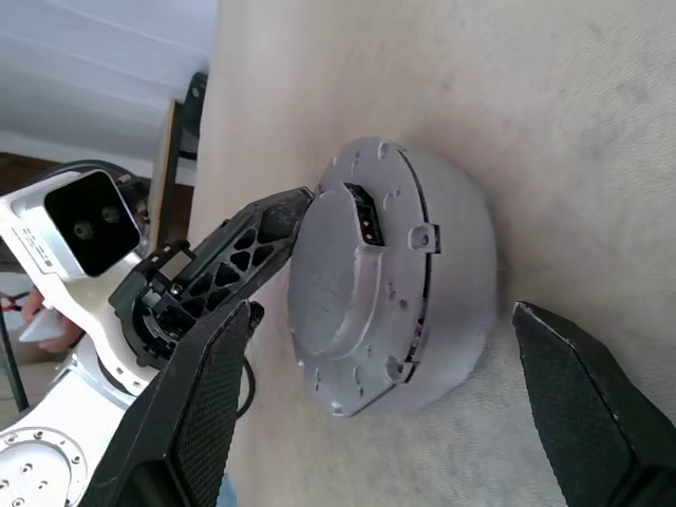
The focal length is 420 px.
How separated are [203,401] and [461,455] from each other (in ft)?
0.273

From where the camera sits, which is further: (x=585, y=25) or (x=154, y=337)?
(x=154, y=337)

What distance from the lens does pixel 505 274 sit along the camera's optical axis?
4.34 inches

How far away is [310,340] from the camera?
13.2cm

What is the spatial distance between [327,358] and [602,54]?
0.105m

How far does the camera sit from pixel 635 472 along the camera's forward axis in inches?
2.38

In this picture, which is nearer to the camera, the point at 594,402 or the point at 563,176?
the point at 594,402

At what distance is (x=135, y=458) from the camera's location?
0.193ft

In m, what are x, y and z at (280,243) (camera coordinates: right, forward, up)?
(-0.021, 0.158, 0.001)

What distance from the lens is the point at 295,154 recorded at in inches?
10.11

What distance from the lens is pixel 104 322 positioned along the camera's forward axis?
0.535 ft

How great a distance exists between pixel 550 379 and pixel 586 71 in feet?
0.232

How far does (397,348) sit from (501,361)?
0.102 ft

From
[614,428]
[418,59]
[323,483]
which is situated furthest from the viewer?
[323,483]

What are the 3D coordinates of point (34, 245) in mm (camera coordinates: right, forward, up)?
(-116, 160, 0)

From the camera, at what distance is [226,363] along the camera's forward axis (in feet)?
0.275

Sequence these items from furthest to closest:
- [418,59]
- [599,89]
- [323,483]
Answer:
[323,483] > [418,59] > [599,89]

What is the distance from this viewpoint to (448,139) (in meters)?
0.135

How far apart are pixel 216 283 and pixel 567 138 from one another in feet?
0.403

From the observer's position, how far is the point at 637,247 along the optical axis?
0.086m

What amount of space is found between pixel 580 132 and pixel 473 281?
0.139 feet

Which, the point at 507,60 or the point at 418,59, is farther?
the point at 418,59

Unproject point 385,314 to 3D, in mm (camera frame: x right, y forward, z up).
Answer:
(12, 104, -17)
